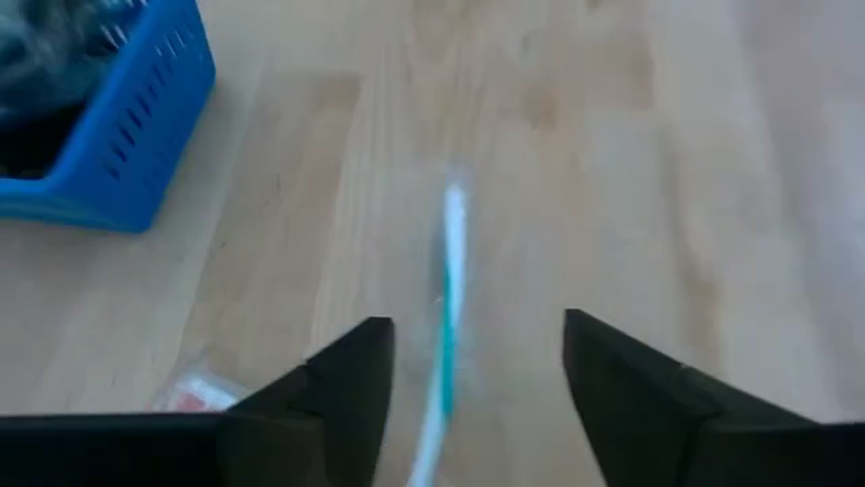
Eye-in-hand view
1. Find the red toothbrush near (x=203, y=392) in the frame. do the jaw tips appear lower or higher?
The jaw tips are higher in the frame.
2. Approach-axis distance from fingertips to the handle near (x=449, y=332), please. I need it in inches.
Approximately 1.8in.
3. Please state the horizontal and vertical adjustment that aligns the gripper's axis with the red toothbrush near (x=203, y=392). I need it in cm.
It's 9.4cm left and 4.7cm down.
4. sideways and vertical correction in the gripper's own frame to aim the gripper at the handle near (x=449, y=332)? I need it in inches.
Shift 0.2in left and 1.2in down.
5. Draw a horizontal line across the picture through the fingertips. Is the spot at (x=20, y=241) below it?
No.
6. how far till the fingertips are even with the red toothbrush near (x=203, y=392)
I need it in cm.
3.3cm.
